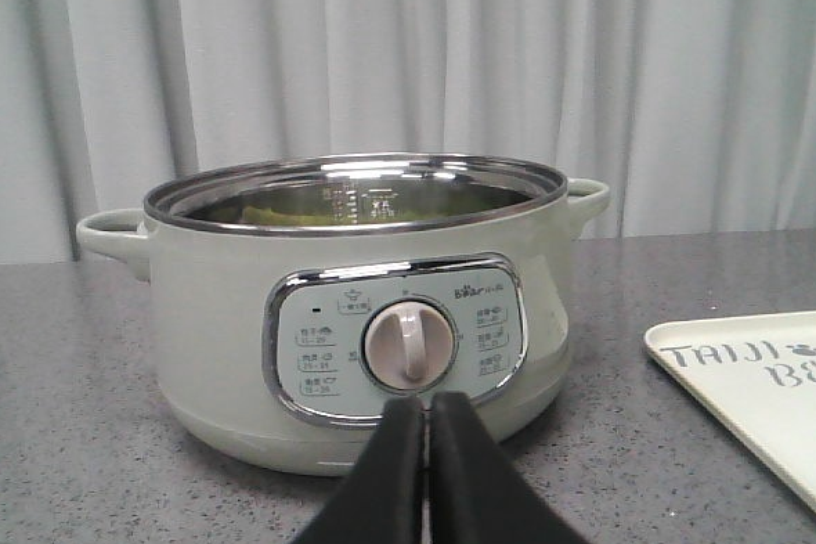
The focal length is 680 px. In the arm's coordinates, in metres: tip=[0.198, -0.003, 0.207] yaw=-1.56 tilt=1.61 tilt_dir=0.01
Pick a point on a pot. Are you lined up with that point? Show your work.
Pot: at (328, 287)
Going straight down, the gripper lands: below the image
Offset right in the image ≈ -0.037 m
Offset up in the image ≈ 0.165 m
Image right, in the arm's axes = (cos(yaw), sin(yaw)) = (cos(-1.56), sin(-1.56)) = (0.011, -1.000)
Image up, in the arm's axes = (-sin(yaw), cos(yaw)) = (1.000, 0.011)
Move = offset right · image right + offset up · image up = -0.037 · (0.011, -1.000) + 0.165 · (1.000, 0.011) = (0.165, 0.039) m
New position = tip + move = (0.198, -0.003) + (0.165, 0.039) = (0.363, 0.036) m
Distance to move = √(0.165² + 0.039²) = 0.170 m
Lined up (within 0.02 m)? 0.170 ≥ 0.02, so no
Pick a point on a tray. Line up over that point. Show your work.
Tray: at (789, 379)
Going straight down, the gripper lands: below the image
Offset right in the image ≈ 0.228 m
Offset up in the image ≈ 0.271 m
Image right, in the arm's axes = (cos(yaw), sin(yaw)) = (cos(-1.56), sin(-1.56)) = (0.011, -1.000)
Image up, in the arm's axes = (-sin(yaw), cos(yaw)) = (1.000, 0.011)
Move = offset right · image right + offset up · image up = 0.228 · (0.011, -1.000) + 0.271 · (1.000, 0.011) = (0.274, -0.225) m
New position = tip + move = (0.198, -0.003) + (0.274, -0.225) = (0.472, -0.228) m
Distance to move = √(0.274² + (-0.225)²) = 0.355 m
Lined up before moving (within 0.02 m)? 0.355 ≥ 0.02, so no
